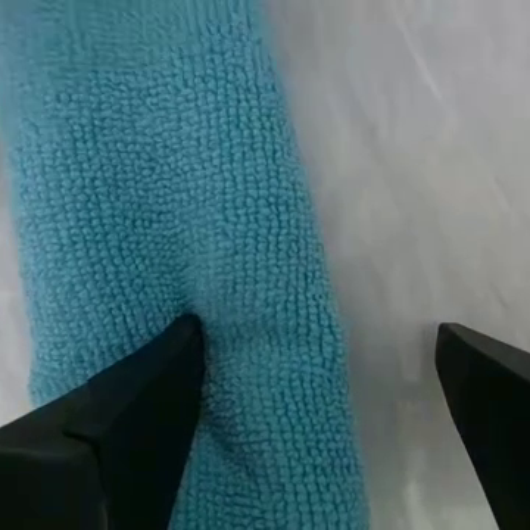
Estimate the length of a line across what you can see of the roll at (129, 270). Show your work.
Physical size ≈ 6.9 cm
Opposite edges: (25, 284), (321, 246)
Apparent size = √((321 − 25)² + (284 − 246)²) = 298 px
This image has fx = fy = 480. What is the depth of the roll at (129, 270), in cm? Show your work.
Distance = focal length × physical size / apparent size = 480 × 6.9 / 298 = 11.1 cm
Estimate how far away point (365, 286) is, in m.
0.118
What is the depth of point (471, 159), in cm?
11.9
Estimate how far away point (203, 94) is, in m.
0.112
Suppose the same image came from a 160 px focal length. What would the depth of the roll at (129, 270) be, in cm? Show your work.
Distance = focal length × physical size / apparent size = 160 × 6.9 / 298 = 3.7 cm
